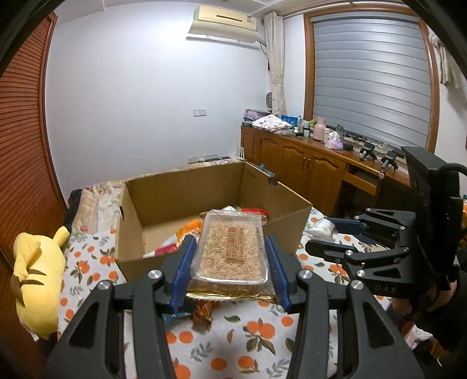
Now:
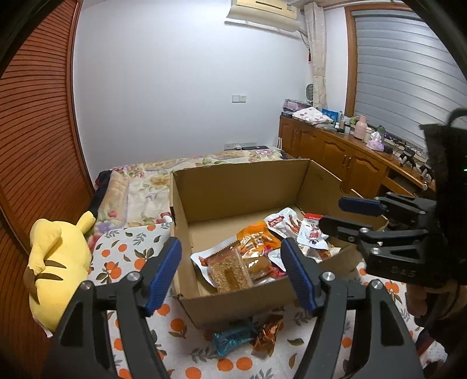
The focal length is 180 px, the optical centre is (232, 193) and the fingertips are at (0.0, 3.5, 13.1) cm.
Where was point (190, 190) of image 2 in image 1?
[141, 196]
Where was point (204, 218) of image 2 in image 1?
[156, 220]
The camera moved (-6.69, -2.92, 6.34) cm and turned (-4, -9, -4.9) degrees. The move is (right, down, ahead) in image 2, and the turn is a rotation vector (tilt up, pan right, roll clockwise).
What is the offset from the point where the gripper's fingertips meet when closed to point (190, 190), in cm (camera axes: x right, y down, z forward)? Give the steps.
In image 1: (141, 196)
Lens distortion: too large to triangulate
Depth by eye ≈ 33.8 cm
Right of the camera ≈ -8.0 cm
Down from the camera ≈ -0.7 cm
From the fingertips = (right, down, depth) − fingertips = (-8.0, -0.7, 33.8) − (0.0, 3.5, 13.1) = (-8.0, -4.2, 20.7) cm
Between the fingers? no
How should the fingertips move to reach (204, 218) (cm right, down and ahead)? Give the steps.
In image 1: (156, 220)
Lens distortion: too large to triangulate
Depth by eye ≈ 37.8 cm
Right of the camera = (x − centre x) × depth / focal length = (204 − 232) × 37.8 / 180 = -5.9 cm
Down from the camera = (y − centre y) × depth / focal length = (218 − 193) × 37.8 / 180 = 5.2 cm
From the fingertips = (right, down, depth) − fingertips = (-5.9, 5.2, 37.8) − (0.0, 3.5, 13.1) = (-5.9, 1.7, 24.7) cm
Between the fingers? no
